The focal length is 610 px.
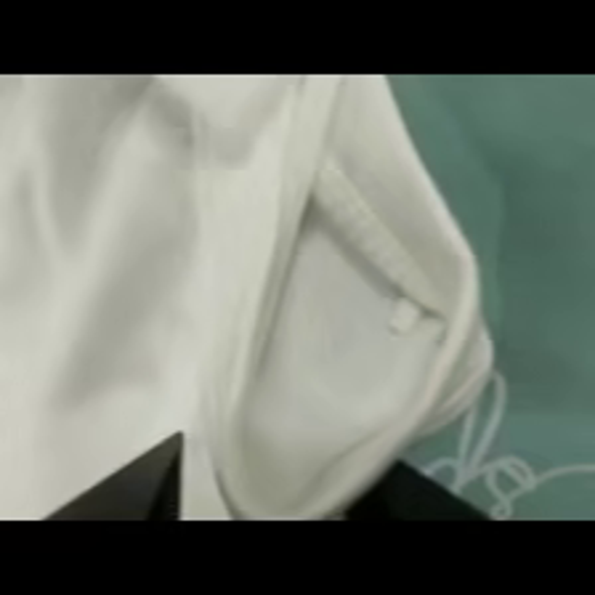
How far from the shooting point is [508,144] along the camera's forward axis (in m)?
0.133

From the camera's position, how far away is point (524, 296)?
147 millimetres

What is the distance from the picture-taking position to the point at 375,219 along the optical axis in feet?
0.478

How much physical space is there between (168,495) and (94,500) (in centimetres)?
3.4

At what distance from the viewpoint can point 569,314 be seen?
0.147 m

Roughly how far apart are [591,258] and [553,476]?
6.2 centimetres

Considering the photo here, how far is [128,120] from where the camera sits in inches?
6.57

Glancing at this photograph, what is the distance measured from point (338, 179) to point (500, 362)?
6.2cm

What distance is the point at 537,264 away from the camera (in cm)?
14.3

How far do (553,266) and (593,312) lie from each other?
0.052ft

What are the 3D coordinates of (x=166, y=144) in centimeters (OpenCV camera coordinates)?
(-2.5, -5.0, 16.5)

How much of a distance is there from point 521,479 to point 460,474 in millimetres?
16

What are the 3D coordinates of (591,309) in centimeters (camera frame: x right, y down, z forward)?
(7.9, -0.5, 14.6)

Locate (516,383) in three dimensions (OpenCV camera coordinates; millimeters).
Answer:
(66, 14, 156)

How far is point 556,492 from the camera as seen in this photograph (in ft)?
0.552

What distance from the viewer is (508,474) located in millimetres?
166

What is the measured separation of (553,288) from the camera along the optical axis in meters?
0.145

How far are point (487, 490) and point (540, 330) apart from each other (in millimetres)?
49
